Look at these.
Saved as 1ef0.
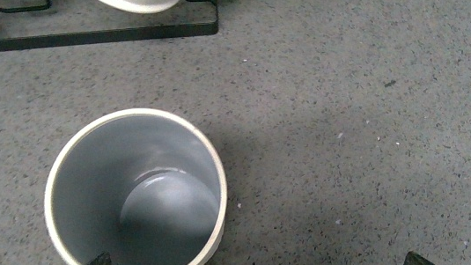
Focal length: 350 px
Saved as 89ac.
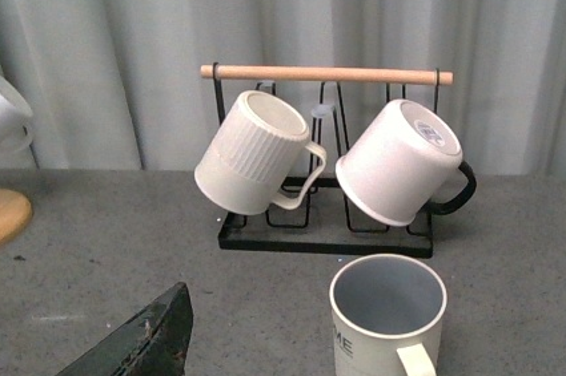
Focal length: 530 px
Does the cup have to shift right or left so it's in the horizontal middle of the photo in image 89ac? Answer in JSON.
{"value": "left"}
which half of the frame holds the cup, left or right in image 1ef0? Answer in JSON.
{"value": "left"}
